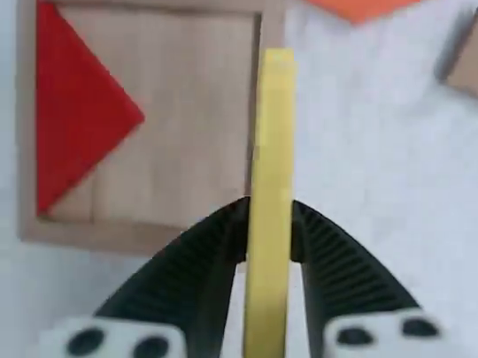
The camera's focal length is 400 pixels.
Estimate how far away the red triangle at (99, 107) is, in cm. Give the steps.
True size: about 4.7 cm
Endpoints: (35, 107), (138, 107)
Size in the image = 138 - 35 = 103 px
Depth = focal length * true size / size in the image = 400 * 4.7 / 103 = 18.3 cm
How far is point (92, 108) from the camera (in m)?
0.179
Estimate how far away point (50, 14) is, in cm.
17.3
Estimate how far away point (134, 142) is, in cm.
18.4
